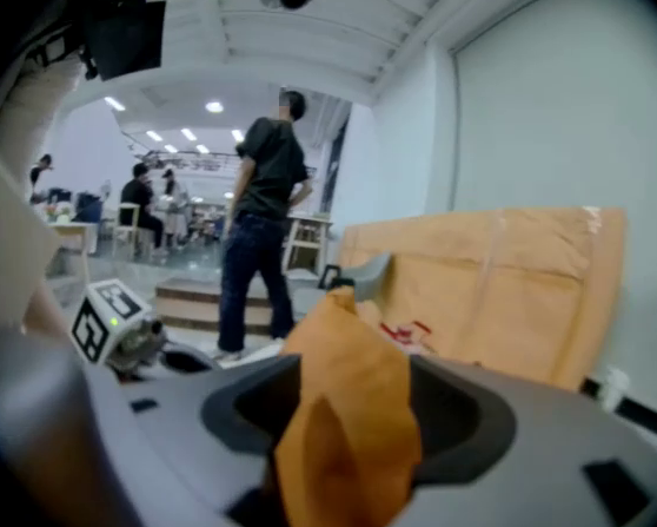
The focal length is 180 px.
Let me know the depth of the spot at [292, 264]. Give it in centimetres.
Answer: 279.3
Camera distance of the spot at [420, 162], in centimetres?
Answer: 91.5
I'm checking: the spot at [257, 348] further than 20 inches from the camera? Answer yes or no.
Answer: yes
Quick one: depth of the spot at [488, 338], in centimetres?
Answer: 40.7
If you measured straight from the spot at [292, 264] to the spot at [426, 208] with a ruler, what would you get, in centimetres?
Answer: 224.4
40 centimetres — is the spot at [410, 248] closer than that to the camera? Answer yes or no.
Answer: no
